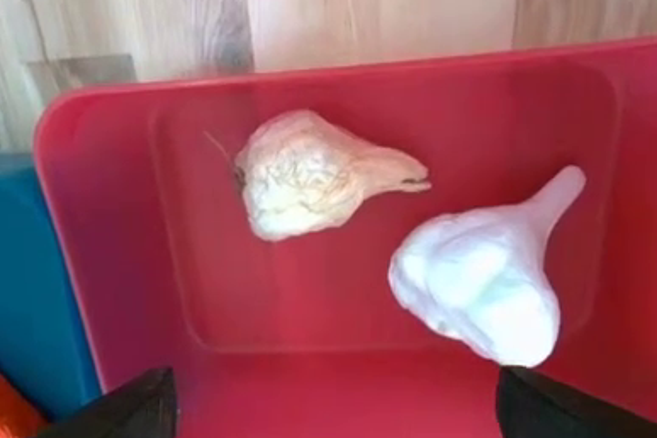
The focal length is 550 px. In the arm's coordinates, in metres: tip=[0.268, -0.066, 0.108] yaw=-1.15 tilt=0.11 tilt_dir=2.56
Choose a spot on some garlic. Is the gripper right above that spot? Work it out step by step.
Garlic: at (313, 168)
Going straight down, the gripper lands at: (341, 231)
Gap right in the picture ~ -0.009 m
Gap up in the picture ~ 0.031 m
Picture right, in the arm's axes = (cos(yaw), sin(yaw)) = (cos(-1.15), sin(-1.15)) = (0.408, -0.913)
Picture up, in the arm's axes = (-sin(yaw), cos(yaw)) = (0.913, 0.408)
Move = gap right * picture right + gap up * picture up = -0.009 * (0.408, -0.913) + 0.031 * (0.913, 0.408) = (0.025, 0.021) m
New position = tip + move = (0.268, -0.066) + (0.025, 0.021) = (0.293, -0.045) m
Length of the move = sqrt(0.025**2 + 0.021**2) = 0.033 m
Lined up (within 0.02 m)? 0.033 >= 0.02, so no
